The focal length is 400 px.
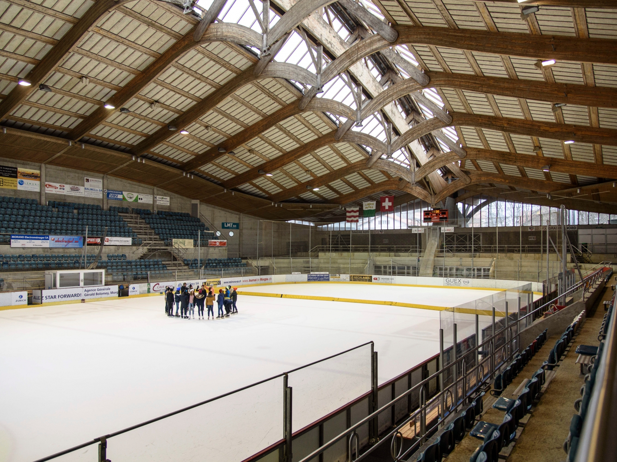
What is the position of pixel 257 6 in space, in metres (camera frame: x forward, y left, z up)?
(18.56, 2.35, 10.34)

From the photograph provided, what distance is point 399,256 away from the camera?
41.2 m

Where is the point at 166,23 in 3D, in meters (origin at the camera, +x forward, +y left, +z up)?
(17.27, 6.06, 8.87)

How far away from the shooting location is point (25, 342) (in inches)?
500

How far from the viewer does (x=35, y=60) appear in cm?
1807

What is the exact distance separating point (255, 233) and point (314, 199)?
7.40 m

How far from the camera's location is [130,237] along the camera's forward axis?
99.1ft

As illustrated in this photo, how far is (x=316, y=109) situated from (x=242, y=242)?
73.1 feet

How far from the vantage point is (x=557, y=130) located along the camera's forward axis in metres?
19.3

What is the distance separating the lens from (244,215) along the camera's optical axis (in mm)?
43469

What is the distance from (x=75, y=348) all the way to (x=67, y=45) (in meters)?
12.6

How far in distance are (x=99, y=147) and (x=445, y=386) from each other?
26.5 meters

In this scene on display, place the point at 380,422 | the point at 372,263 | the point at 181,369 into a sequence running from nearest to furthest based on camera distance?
the point at 380,422 < the point at 181,369 < the point at 372,263

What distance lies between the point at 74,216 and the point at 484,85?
88.8ft

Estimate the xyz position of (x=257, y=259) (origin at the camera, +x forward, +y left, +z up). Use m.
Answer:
(38.57, 4.88, -2.75)

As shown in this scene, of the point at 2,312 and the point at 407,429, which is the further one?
the point at 2,312

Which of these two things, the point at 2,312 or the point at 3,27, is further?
the point at 2,312

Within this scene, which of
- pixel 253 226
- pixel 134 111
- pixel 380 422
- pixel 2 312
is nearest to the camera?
pixel 380 422

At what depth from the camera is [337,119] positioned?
2838 cm

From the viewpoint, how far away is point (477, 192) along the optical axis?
41.7 meters

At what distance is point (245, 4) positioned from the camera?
715 inches

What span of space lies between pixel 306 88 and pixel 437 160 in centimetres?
1244

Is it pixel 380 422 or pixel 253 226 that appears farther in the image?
pixel 253 226
